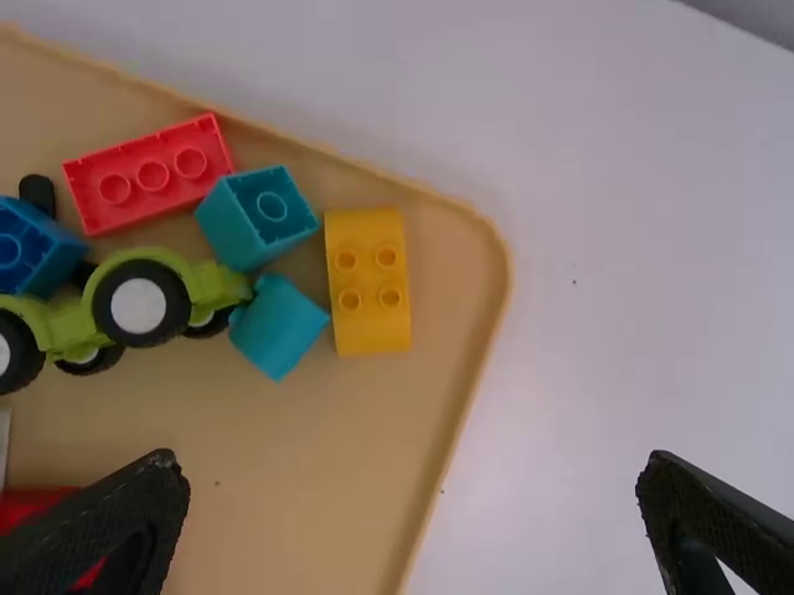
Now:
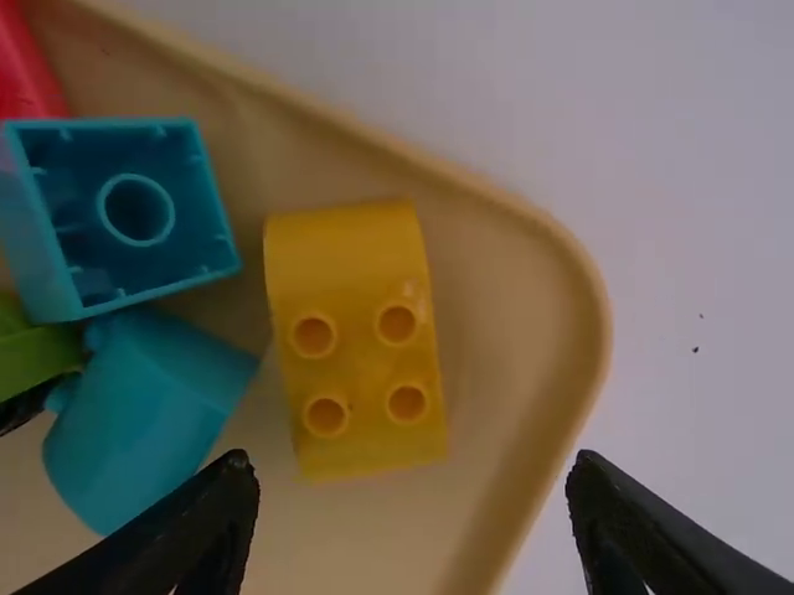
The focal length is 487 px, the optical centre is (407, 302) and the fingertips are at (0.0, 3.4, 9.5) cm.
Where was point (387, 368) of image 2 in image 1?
[381, 279]
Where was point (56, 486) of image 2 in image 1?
[248, 357]
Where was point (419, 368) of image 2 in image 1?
[397, 281]
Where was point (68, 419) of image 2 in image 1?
[244, 324]
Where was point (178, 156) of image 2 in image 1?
[282, 181]
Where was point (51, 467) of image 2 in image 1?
[243, 348]
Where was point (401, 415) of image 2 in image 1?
[387, 304]
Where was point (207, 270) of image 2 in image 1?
[307, 228]
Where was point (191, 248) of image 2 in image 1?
[296, 220]
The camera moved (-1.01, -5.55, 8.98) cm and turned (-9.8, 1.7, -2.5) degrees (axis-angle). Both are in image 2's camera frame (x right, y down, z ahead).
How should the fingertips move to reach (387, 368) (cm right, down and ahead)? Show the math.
In image 1: (381, 279)
Lens distortion: small
Without the rotation = (381, 279) rotated by (9.8, -1.7, 2.5) degrees = (369, 192)
Parallax in y = 192 - 368 = -176 px
Pixels from centre = 192 - 302 = -110 px
Depth = (focal length * move down - pixels from centre * move ahead) / parallax = (487 * (-5.55) - (-110) * 8.98) / (-176) = (-2702.85 - (-987.8)) / (-176) = -1715.05 / (-176) = 9.7 cm
Right of the camera = (x - centre x) * depth / focal length = (387 - 407) * 9.7 / 487 = -0.4 cm
Down from the camera = (y - centre y) * depth / focal length = (368 - 302) * 9.7 / 487 = 1.3 cm
From the fingertips = (right, down, depth) - fingertips = (-0.4, 1.3, 9.7) - (0.0, 3.4, 9.5) = (-0.4, -2.1, 0.2) cm
Would the fingertips close on that exact spot? no
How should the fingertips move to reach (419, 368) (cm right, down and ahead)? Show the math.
In image 1: (397, 281)
Lens distortion: small
Without the rotation = (397, 281) rotated by (9.8, -1.7, 2.5) degrees = (385, 195)
Parallax in y = 195 - 368 = -173 px
Pixels from centre = 195 - 302 = -107 px
Depth = (focal length * move down - pixels from centre * move ahead) / parallax = (487 * (-5.55) - (-107) * 8.98) / (-173) = (-2702.85 - (-960.86)) / (-173) = -1741.99 / (-173) = 10.1 cm
Right of the camera = (x - centre x) * depth / focal length = (419 - 407) * 10.1 / 487 = 0.2 cm
Down from the camera = (y - centre y) * depth / focal length = (368 - 302) * 10.1 / 487 = 1.4 cm
From the fingertips = (right, down, depth) - fingertips = (0.2, 1.4, 10.1) - (0.0, 3.4, 9.5) = (0.2, -2.0, 0.6) cm
Would the fingertips close on that exact spot? maybe
